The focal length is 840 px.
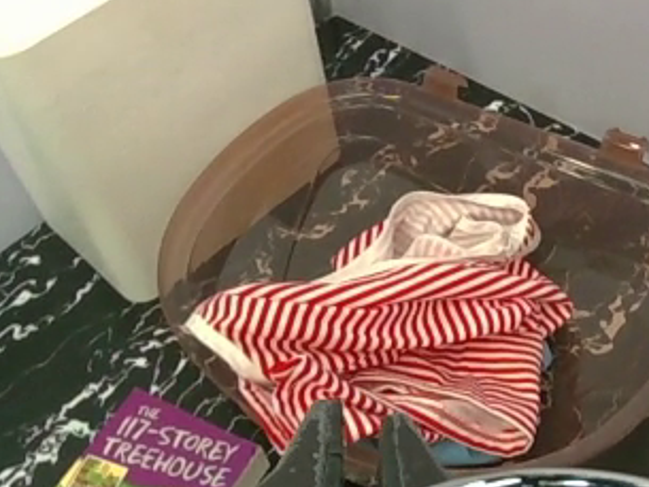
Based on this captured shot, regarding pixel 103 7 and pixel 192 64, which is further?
pixel 192 64

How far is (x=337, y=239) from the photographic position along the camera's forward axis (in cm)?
80.9

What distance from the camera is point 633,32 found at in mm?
728

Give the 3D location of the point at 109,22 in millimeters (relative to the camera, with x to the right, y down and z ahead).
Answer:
(-155, -159, 630)

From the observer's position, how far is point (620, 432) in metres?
0.514

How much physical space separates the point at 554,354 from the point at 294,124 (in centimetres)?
31.3

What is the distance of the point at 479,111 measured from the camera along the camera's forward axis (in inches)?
30.06

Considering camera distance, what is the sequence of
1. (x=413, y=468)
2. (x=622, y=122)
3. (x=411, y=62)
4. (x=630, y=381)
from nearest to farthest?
(x=413, y=468) < (x=630, y=381) < (x=622, y=122) < (x=411, y=62)

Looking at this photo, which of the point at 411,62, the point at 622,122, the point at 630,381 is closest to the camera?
the point at 630,381

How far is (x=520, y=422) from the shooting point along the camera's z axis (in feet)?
1.895

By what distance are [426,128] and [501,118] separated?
0.261 ft

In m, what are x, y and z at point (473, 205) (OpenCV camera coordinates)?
(0.134, -0.033, 0.748)

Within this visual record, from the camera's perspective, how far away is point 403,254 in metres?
0.707

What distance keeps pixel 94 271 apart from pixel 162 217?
131 millimetres

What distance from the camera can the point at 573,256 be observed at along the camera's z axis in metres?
0.746

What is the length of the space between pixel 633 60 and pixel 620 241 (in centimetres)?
16.3

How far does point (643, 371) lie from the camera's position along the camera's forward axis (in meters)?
0.655

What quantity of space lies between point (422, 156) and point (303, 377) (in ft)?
1.131

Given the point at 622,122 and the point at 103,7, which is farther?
the point at 622,122

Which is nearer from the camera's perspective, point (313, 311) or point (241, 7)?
point (313, 311)

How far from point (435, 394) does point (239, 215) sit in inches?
11.57

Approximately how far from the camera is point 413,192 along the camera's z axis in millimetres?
834

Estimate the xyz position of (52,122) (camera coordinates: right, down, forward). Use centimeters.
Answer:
(-20.0, -8.8, 63.8)
